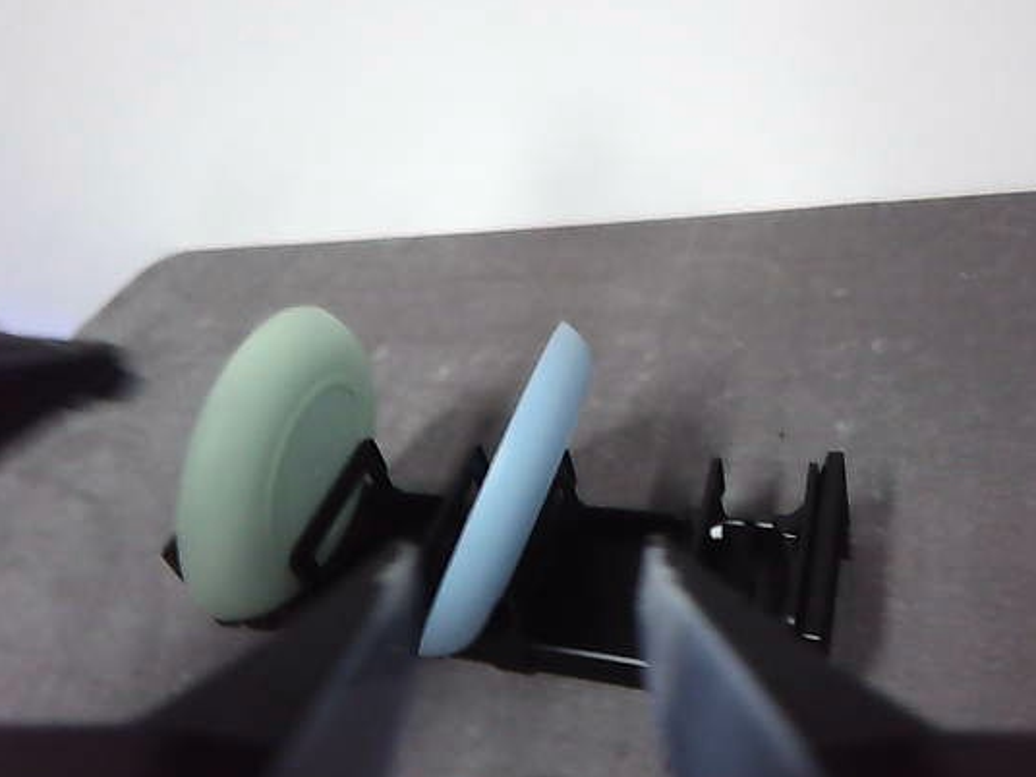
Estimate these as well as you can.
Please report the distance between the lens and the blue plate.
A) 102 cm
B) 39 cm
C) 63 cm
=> B
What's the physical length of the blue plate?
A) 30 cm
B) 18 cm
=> B
